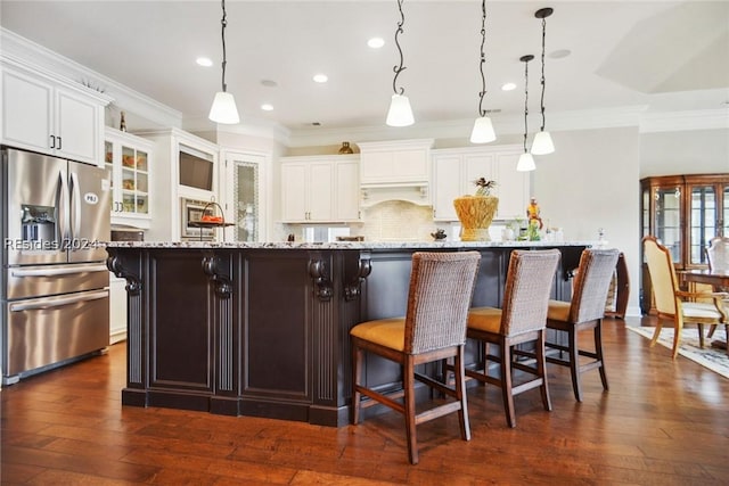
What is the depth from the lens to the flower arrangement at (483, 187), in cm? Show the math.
Edge pixels: (474, 184), (496, 184)
Real span across the view: about 15.9 cm
Apparent span = 496 - 474 = 22 px
Focal length: about 390 px
Distance = focal length * real span / apparent span = 390 * 15.9 / 22 = 281.9 cm
